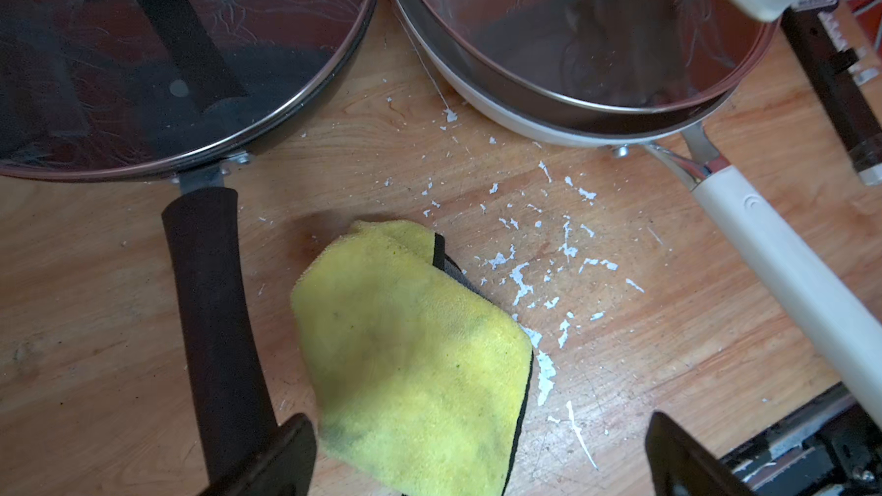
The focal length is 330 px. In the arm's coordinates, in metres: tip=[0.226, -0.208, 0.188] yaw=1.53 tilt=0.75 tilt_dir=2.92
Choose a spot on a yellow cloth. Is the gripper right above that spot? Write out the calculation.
Yellow cloth: at (418, 356)
Spot straight below the gripper: (447, 378)
Offset right in the image ≈ -0.020 m
Offset up in the image ≈ 0.013 m
Image right, in the arm's axes = (cos(yaw), sin(yaw)) = (cos(1.53), sin(1.53)) = (0.041, 0.999)
Image up, in the arm's axes = (-sin(yaw), cos(yaw)) = (-0.999, 0.041)
Move = offset right * image right + offset up * image up = -0.020 * (0.041, 0.999) + 0.013 * (-0.999, 0.041) = (-0.014, -0.019) m
New position = tip + move = (0.226, -0.208) + (-0.014, -0.019) = (0.212, -0.227) m
Length of the move = sqrt((-0.014)^2 + (-0.019)^2) = 0.024 m
Lined up (within 0.02 m)? 0.024 >= 0.02, so no
